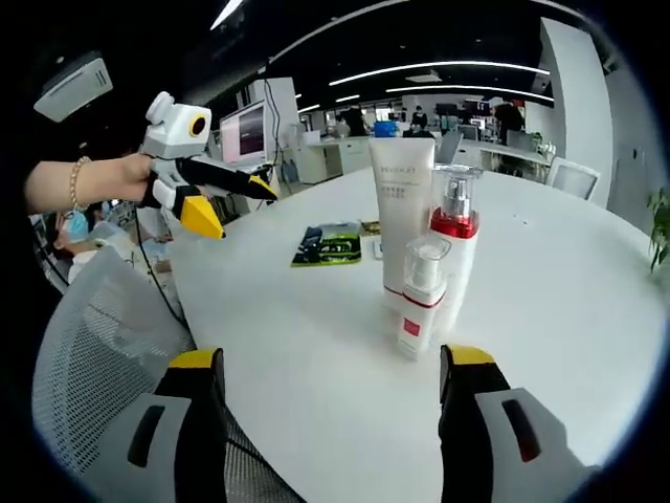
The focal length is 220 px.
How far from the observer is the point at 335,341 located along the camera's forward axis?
226 millimetres

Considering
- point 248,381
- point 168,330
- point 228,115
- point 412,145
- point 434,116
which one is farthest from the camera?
point 434,116

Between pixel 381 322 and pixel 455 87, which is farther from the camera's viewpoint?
pixel 455 87

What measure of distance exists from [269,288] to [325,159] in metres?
3.812

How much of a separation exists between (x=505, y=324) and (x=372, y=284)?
18.7 centimetres

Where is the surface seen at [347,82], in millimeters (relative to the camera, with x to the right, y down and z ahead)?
(400, -4428, 4513)

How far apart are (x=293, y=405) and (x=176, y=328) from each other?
0.238 meters

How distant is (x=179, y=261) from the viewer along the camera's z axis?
462 millimetres

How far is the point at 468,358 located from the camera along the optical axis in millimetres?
74

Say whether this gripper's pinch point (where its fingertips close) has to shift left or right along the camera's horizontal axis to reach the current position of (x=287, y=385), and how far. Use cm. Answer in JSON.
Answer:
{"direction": "left", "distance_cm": 5.4}

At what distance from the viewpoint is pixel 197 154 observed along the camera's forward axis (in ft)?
0.740

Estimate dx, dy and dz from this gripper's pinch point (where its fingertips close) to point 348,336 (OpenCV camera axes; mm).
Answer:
(7, 36, 101)

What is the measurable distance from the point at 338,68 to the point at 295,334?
222.99 inches

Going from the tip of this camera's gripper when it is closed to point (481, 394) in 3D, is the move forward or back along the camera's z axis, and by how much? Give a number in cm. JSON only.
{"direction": "back", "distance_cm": 7.7}

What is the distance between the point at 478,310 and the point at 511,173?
130.54 inches

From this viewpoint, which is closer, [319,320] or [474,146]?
[319,320]

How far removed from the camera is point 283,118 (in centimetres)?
398.5

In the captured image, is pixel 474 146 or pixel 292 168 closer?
pixel 474 146

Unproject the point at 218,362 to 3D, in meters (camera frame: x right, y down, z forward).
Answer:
(-0.056, 0.054, 0.089)

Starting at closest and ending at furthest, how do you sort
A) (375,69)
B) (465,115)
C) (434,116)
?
(465,115), (375,69), (434,116)

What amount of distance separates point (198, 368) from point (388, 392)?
0.522 feet

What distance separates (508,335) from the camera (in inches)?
6.89

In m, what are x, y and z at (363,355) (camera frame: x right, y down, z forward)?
(0.032, 0.104, 0.204)

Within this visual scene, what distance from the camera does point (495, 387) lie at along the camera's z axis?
0.170 ft

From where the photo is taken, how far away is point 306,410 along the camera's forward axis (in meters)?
0.161

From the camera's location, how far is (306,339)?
234 millimetres

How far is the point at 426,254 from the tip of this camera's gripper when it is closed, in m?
0.073
